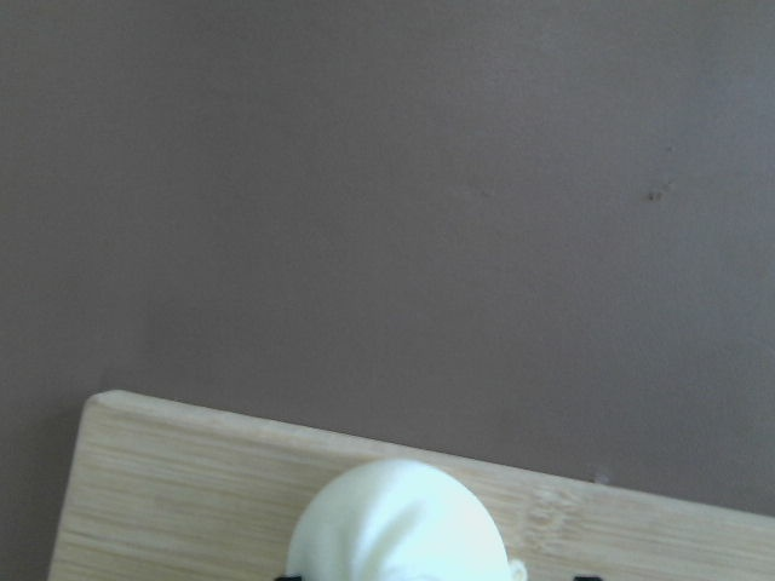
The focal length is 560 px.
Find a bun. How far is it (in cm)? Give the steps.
Location: (400, 522)
Edge pixels: (299, 519), (493, 519)
Span in the image = 493 - 299 = 194 px
Actual span ~ 5.2 cm
Depth = focal length * actual span / span in the image = 560 * 5.2 / 194 = 15.0 cm
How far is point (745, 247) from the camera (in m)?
0.186
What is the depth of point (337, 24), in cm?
19.4
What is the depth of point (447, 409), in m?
0.186
